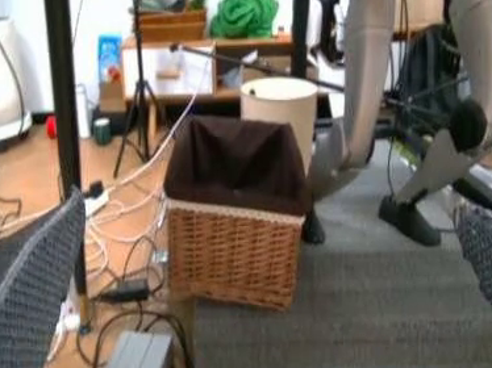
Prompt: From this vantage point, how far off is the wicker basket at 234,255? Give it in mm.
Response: 949

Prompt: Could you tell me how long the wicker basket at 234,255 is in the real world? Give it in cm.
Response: 28.4

